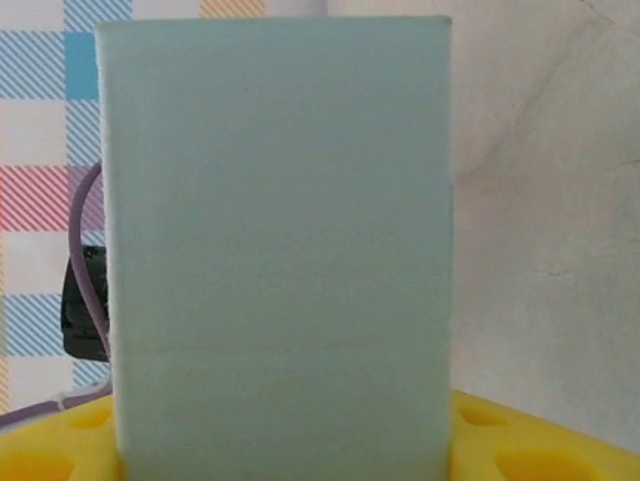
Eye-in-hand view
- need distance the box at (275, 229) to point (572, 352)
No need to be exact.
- Looks like 217 mm.
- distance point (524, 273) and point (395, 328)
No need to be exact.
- Roughly 230 mm.
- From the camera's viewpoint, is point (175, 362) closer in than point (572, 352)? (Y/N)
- Y
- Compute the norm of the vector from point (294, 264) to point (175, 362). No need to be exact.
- Somewhere around 18 mm.
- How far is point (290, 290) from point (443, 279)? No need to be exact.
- approx 18 mm
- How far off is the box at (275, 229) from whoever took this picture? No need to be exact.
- Approximately 68 mm.
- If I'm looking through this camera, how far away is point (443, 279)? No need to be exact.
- Somewhere near 70 mm.
